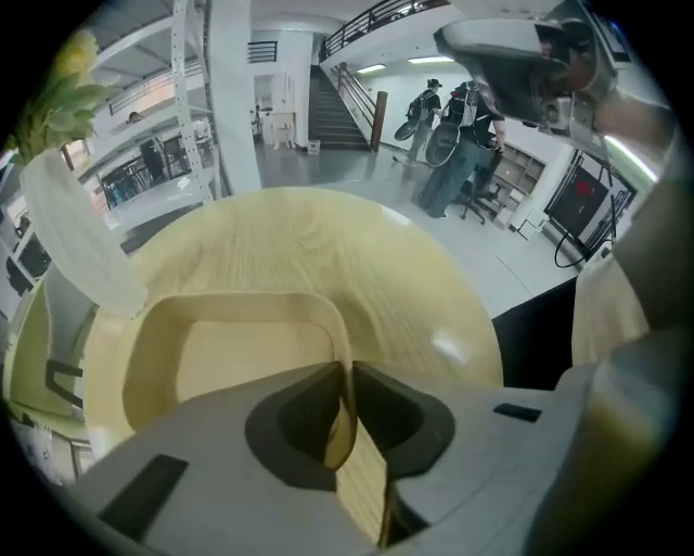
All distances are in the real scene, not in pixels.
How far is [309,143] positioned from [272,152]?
2.585 feet

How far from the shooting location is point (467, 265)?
4.434 feet

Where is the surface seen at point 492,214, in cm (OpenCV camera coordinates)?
(263.1, -112.3, 224.0)

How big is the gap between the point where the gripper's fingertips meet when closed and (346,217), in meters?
0.231

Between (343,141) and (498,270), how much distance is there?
3522 millimetres

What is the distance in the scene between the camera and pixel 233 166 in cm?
87.1

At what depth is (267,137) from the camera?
302.2 cm

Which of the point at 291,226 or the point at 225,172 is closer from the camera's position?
the point at 291,226

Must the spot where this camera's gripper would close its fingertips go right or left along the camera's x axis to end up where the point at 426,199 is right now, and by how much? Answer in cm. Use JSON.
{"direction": "right", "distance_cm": 105.5}

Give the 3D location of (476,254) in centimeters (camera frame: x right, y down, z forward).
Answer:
(140.9, -24.2, 148.4)

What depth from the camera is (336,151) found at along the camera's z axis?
8.487 feet

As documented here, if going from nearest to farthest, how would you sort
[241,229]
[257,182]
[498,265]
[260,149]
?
[241,229], [257,182], [498,265], [260,149]

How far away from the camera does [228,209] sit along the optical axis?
0.277 m

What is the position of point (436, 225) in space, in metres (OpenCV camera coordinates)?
(1.072, -0.614, 1.748)

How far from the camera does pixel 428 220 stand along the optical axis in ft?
5.863

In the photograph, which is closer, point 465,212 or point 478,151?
point 478,151

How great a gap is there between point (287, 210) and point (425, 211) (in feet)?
7.064

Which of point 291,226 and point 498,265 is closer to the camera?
point 291,226

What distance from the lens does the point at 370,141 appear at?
286.7 centimetres

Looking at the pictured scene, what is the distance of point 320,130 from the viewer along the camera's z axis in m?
2.665

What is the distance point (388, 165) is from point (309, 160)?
120.2 cm

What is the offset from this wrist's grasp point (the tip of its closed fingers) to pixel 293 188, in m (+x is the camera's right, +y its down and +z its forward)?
(-0.131, -0.260, 0.235)

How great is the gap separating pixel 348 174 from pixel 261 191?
66.58 inches

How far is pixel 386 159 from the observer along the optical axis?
254.6cm

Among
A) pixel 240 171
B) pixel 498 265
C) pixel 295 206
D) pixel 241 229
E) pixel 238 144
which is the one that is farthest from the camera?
pixel 498 265

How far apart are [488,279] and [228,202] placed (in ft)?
6.173
